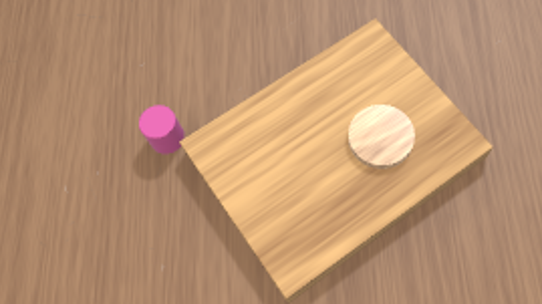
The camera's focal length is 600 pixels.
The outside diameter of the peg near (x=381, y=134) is 0.049 meters.
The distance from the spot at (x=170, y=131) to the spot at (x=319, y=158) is 0.113 meters.
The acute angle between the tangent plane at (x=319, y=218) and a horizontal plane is 0 deg.
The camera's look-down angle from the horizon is 67 deg.
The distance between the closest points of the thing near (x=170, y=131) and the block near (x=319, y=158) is 0.006 meters.
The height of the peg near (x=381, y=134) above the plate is 0.008 meters.
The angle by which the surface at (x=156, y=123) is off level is 1 deg.
